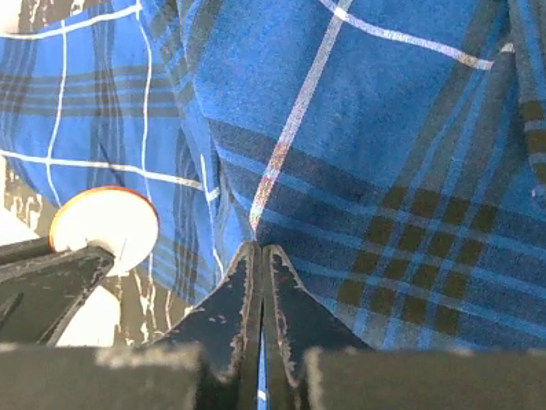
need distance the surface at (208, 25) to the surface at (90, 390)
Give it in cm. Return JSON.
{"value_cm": 13.7}
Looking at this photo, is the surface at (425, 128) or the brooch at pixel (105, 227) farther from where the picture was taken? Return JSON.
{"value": "brooch at pixel (105, 227)"}
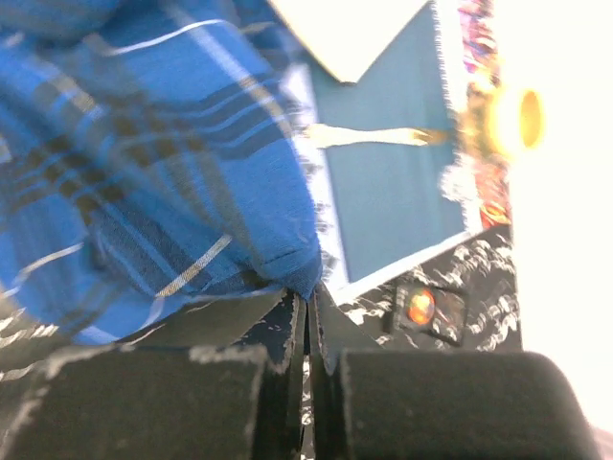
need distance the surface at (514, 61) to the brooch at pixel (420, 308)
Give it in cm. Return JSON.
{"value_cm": 39.2}
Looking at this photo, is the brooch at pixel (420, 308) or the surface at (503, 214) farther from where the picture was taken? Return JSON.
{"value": "surface at (503, 214)"}
